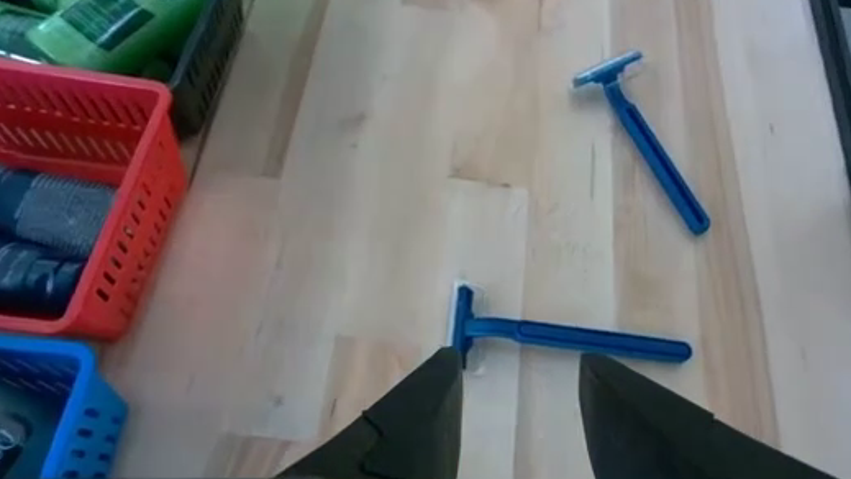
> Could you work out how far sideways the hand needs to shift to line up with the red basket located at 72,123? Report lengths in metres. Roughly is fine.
It's 0.20 metres to the left.
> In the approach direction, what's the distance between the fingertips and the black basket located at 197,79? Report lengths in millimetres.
Around 174 millimetres forward.
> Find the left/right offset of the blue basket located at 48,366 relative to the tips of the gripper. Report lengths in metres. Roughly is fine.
From here, 0.16 metres to the left.
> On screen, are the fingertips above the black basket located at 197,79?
No.
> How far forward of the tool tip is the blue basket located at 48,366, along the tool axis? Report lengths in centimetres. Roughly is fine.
Approx. 7 centimetres.
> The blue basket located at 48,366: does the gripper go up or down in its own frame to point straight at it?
In the end effector's frame, pointing straight at the blue basket located at 48,366 requires the gripper to move down.
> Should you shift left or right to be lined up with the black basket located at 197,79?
From what I can see, left.
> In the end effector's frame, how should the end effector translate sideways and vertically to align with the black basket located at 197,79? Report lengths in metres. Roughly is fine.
Move the gripper 0.14 metres to the left and 0.06 metres up.
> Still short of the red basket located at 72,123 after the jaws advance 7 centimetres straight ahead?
Yes
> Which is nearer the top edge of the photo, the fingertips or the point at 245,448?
The fingertips are nearer the top of the photo than the point at 245,448.
